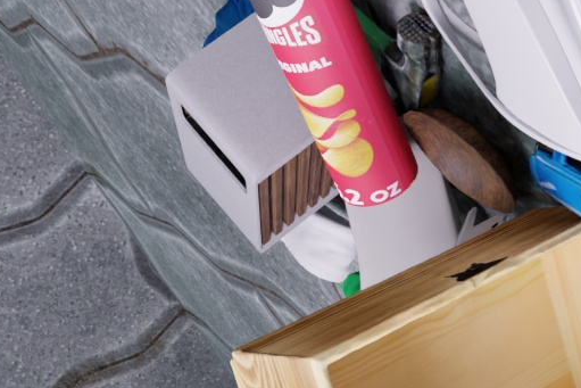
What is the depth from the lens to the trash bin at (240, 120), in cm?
96.2
